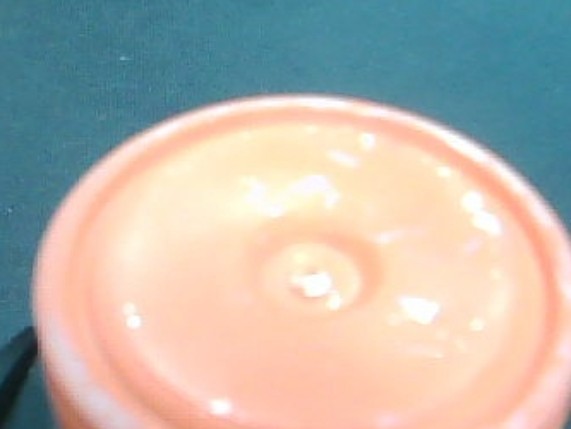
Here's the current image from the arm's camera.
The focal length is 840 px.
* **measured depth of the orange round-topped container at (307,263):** 0.086 meters.
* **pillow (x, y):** Not in frame.
